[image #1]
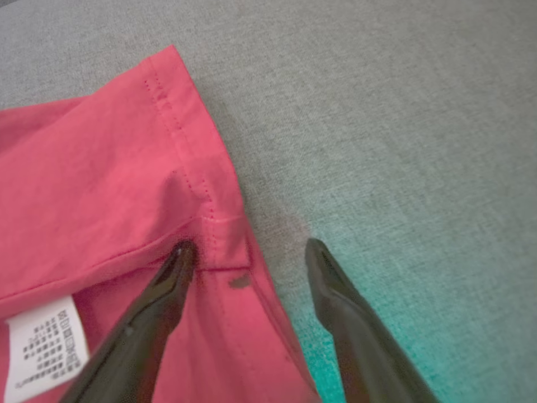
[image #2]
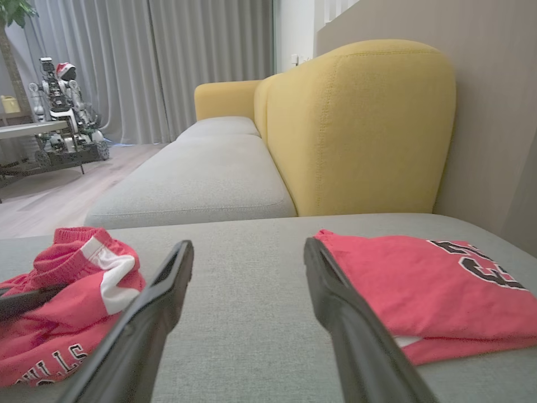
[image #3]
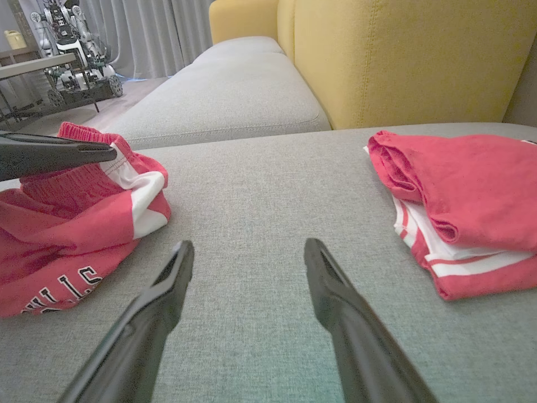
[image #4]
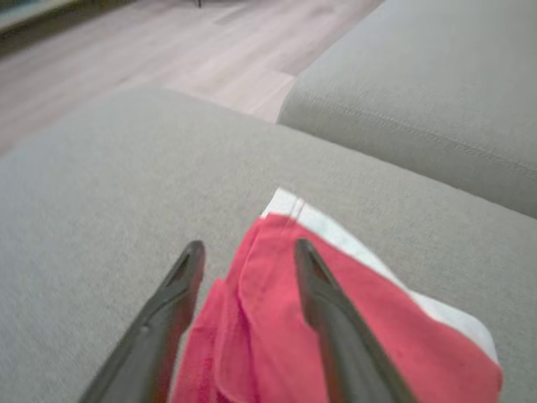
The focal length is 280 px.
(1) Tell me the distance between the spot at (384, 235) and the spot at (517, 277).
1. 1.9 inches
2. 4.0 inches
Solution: 2
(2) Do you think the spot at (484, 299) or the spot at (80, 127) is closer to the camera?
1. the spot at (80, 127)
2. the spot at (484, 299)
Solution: 2
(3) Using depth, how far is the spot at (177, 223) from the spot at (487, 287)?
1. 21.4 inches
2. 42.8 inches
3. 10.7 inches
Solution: 3
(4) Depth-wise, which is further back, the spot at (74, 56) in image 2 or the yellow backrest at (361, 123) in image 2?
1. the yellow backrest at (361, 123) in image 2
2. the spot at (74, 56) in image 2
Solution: 2
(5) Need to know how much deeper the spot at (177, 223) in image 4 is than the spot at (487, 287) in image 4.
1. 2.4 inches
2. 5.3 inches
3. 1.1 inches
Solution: 1
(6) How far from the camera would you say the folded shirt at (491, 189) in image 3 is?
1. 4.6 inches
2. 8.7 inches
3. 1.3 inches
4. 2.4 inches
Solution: 2
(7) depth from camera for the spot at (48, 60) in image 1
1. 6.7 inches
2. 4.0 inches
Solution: 1
